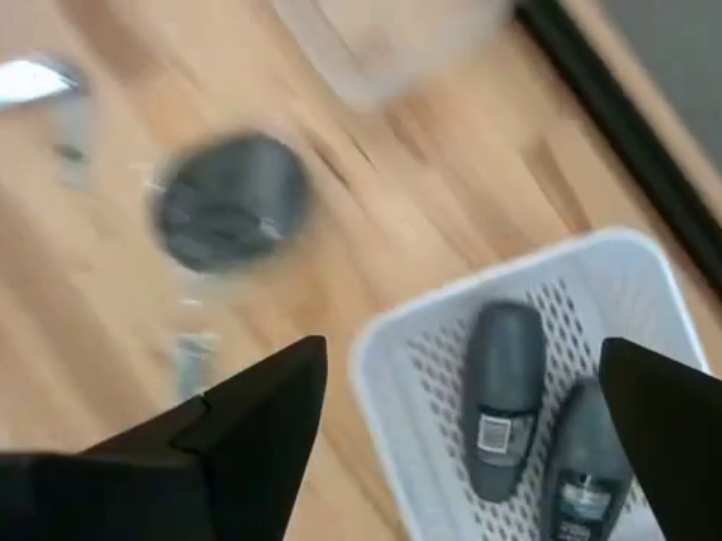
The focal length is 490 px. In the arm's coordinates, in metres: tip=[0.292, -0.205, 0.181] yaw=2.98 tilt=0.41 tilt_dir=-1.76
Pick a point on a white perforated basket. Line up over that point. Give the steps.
White perforated basket: pixel (387, 353)
Spot straight below the gripper: (432, 319)
Gap right in the image ≈ -0.027 m
Gap up in the image ≈ -0.021 m
Image right, in the arm's axes = (cos(yaw), sin(yaw)) = (cos(2.98), sin(2.98)) = (-0.987, 0.161)
Image up, in the arm's axes = (-sin(yaw), cos(yaw)) = (-0.161, -0.987)
Move = gap right × image right + gap up × image up = -0.027 × (-0.987, 0.161) + (-0.021) × (-0.161, -0.987) = (0.030, 0.016) m
New position = tip + move = (0.292, -0.205) + (0.030, 0.016) = (0.322, -0.189) m
Length of the move = √(0.030² + 0.016²) = 0.034 m
Lined up to begin with (within 0.02 m)? 0.034 ≥ 0.02, so no
